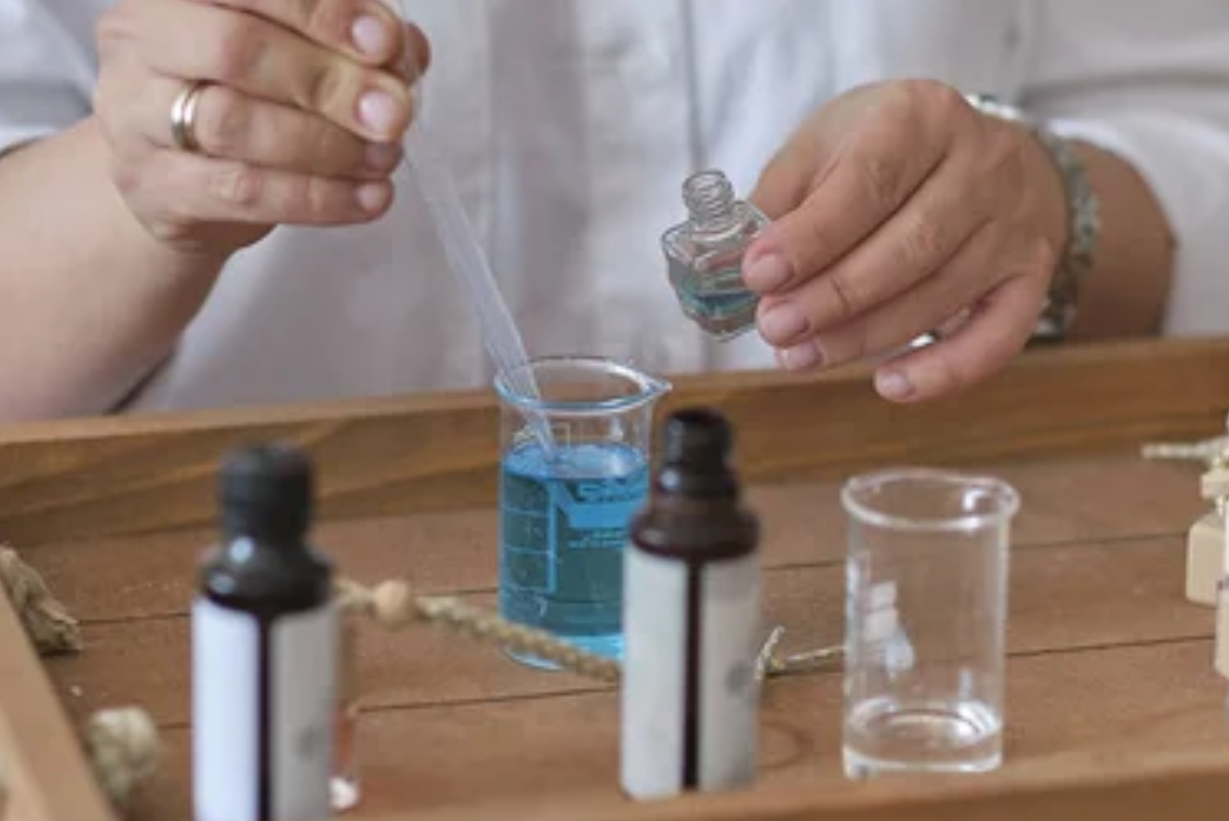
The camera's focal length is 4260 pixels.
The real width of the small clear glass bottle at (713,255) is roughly 23 mm.
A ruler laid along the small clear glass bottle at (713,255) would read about 49 mm.
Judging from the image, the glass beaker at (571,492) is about 87 mm long.
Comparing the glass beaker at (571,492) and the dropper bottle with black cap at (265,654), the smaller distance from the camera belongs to the dropper bottle with black cap.
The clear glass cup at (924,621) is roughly 40 mm across.
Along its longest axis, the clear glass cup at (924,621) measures 79 mm.
